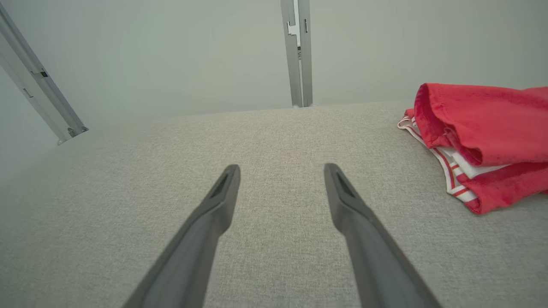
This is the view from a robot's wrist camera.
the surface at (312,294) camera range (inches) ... 7
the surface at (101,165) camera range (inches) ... 15
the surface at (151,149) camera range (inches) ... 15
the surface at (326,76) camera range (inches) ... 27
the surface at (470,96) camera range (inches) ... 10
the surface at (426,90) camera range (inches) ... 11
